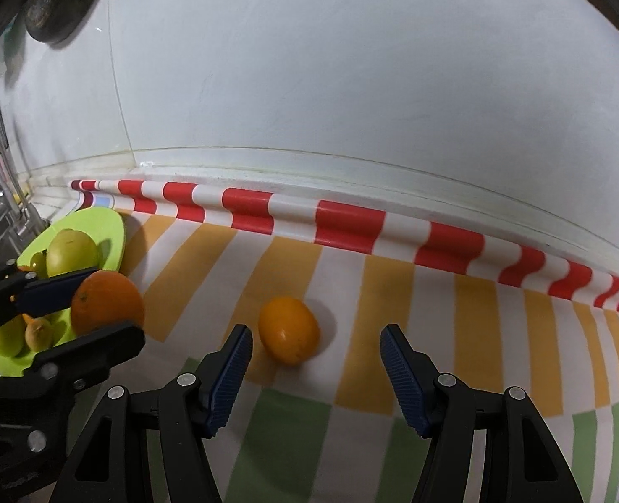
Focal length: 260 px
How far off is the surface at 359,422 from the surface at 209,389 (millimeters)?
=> 77 millimeters or so.
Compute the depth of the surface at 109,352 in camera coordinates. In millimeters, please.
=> It's about 75 millimeters away.
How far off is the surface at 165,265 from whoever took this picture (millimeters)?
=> It's about 179 millimeters away.
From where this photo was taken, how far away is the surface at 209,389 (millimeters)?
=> Looks like 71 millimeters.
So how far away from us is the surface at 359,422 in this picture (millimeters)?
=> Close to 105 millimeters.
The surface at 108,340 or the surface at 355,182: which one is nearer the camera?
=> It looks like the surface at 108,340 is nearer.
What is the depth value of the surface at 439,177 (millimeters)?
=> Depth: 155 millimeters.
